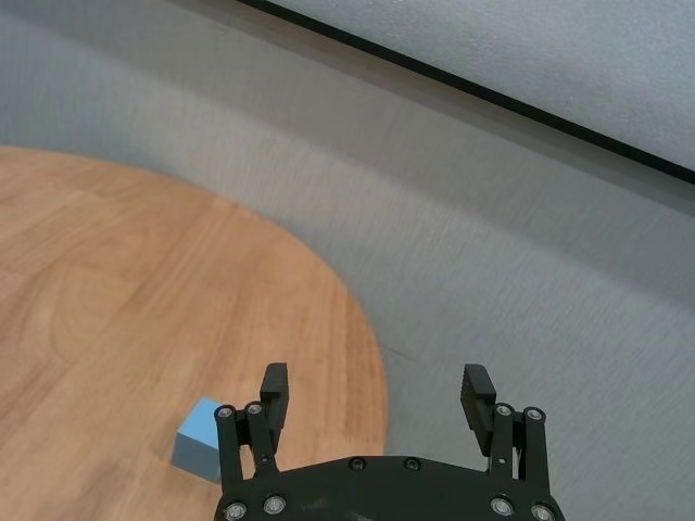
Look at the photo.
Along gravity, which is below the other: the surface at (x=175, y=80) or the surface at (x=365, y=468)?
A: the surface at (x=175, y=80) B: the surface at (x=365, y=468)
A
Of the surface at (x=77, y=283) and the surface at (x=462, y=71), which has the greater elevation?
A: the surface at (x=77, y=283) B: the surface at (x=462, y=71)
B
